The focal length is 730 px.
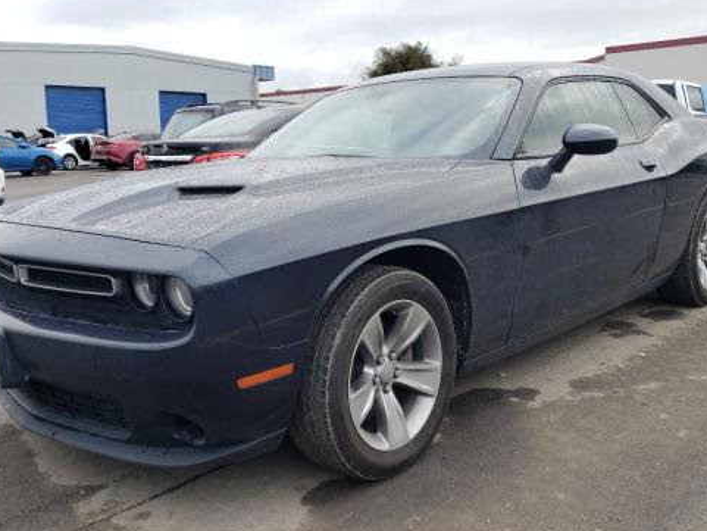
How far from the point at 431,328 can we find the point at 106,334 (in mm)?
1124

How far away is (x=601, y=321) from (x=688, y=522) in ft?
7.25

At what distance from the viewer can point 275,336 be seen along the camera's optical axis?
211 cm

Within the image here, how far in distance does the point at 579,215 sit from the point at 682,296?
68.8 inches

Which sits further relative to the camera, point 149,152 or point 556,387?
point 149,152

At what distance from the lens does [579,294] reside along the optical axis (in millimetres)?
3349

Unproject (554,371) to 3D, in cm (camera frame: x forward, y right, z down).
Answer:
(360, 97, 51)

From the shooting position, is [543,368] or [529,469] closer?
[529,469]

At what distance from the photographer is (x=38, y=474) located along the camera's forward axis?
8.55 feet

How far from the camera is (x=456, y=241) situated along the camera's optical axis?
8.72ft

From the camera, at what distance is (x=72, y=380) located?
2.14 metres

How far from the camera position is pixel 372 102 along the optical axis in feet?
12.1

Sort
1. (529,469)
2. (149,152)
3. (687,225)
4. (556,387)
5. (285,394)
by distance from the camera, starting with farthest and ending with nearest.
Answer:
(149,152)
(687,225)
(556,387)
(529,469)
(285,394)

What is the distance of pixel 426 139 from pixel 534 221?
58 centimetres

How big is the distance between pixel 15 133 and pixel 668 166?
86.2ft

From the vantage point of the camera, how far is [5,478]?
8.48ft

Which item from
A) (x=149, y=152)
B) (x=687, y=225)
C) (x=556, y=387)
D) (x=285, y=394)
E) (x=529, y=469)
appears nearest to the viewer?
(x=285, y=394)

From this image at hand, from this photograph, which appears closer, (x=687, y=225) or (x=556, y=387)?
(x=556, y=387)

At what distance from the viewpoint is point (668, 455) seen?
2.75 metres

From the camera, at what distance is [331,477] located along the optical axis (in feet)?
8.47

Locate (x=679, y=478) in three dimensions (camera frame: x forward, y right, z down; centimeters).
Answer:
(257, 112, 73)

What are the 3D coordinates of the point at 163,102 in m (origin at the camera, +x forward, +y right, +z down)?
(37.07, -9.73, -8.37)

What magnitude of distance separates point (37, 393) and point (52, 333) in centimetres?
35
